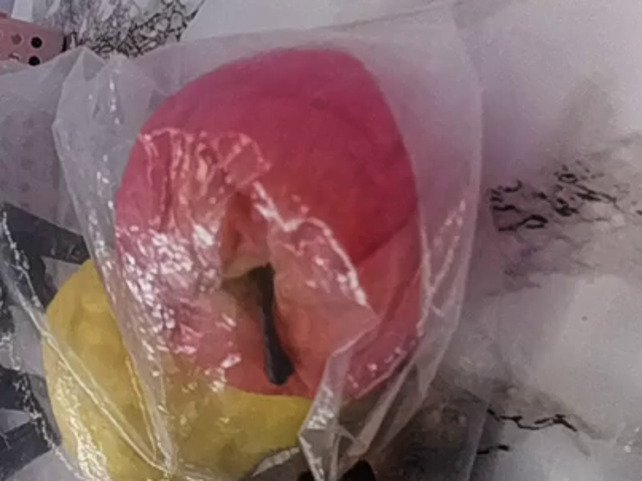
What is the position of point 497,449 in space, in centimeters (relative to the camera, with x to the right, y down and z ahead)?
(3.9, 4.7, 11.3)

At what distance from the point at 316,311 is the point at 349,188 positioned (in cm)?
2.0

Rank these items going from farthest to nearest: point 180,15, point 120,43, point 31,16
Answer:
point 31,16
point 120,43
point 180,15

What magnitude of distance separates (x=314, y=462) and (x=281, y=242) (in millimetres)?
38

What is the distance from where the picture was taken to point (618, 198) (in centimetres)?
9.4

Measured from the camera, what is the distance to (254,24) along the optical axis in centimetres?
17.8

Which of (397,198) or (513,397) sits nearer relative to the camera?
(397,198)

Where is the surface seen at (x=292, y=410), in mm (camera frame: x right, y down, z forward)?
(-5, 31, 97)

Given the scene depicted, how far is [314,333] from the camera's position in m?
0.087

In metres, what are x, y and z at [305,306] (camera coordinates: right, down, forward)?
(-0.002, 0.010, 0.086)

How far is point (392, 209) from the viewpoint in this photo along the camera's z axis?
0.083 m

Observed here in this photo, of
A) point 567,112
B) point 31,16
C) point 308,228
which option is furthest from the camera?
point 31,16

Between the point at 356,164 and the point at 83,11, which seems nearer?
the point at 356,164

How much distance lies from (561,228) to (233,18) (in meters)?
0.141

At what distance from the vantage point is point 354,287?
8.2 centimetres

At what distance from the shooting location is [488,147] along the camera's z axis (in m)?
0.115

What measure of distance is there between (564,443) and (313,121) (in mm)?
81

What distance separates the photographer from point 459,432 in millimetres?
120

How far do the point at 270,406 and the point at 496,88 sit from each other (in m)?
0.081

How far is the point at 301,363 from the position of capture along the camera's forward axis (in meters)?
0.091

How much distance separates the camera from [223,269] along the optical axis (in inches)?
3.48

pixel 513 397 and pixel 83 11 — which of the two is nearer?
pixel 513 397

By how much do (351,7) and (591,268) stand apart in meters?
0.096
